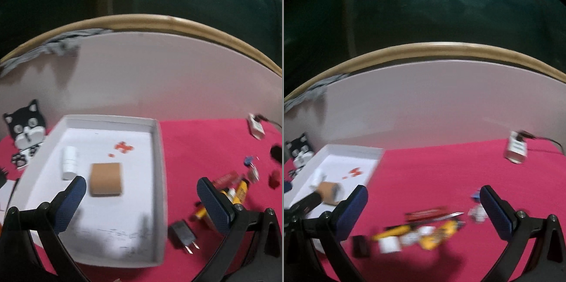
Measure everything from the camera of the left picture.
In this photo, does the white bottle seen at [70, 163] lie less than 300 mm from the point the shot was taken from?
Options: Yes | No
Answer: Yes
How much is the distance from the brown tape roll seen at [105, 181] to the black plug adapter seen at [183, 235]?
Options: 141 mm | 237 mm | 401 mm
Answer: 141 mm
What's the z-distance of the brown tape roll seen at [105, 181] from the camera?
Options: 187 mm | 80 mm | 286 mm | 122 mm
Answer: 187 mm
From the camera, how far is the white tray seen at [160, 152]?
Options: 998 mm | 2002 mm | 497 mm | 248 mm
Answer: 248 mm
